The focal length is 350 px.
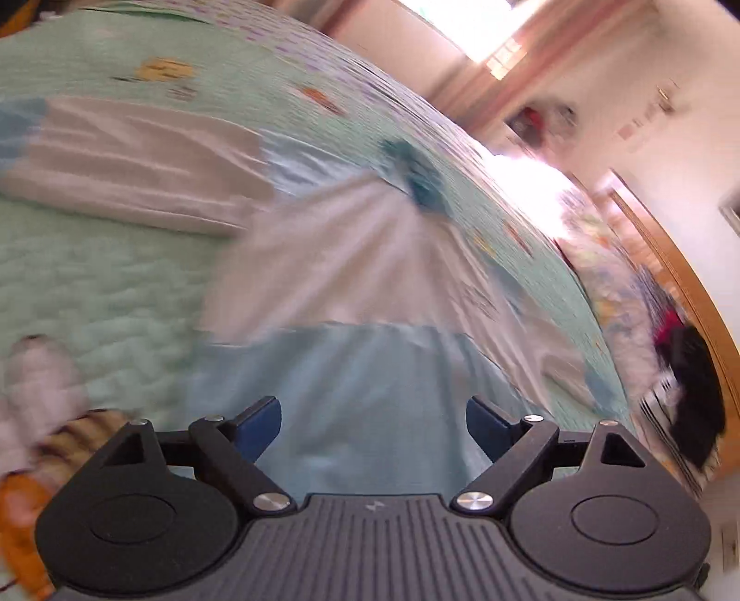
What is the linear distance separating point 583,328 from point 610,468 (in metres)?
0.817

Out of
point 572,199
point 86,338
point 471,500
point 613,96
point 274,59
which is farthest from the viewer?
point 613,96

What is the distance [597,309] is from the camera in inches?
39.47

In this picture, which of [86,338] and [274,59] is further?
[274,59]

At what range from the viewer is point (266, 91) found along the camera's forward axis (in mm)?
412

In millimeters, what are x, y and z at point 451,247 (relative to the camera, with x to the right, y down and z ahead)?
(100, -99, 446)

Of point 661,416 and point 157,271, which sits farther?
point 661,416

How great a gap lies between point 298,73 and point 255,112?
1.016ft

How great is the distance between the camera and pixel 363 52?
1.756 meters

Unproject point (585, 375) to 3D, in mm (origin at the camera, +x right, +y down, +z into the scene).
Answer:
(393, 98, 559)

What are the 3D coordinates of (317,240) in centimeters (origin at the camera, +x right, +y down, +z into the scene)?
(-4.8, -6.9, 28.3)

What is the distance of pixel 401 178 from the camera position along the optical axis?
47.3 centimetres

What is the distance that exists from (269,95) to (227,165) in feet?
0.777

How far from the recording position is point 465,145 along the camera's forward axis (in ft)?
3.861

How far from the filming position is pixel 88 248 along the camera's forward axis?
15.5cm

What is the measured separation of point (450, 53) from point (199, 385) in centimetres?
253.7

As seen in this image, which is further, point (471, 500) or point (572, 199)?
point (572, 199)

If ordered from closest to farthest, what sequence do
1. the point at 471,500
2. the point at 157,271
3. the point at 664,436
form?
the point at 471,500 → the point at 157,271 → the point at 664,436

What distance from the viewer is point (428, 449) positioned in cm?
23.1

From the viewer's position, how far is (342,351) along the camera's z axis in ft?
0.772

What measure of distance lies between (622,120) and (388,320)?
2543 mm

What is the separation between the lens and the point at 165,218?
0.199 metres

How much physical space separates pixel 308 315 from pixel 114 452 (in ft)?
0.566
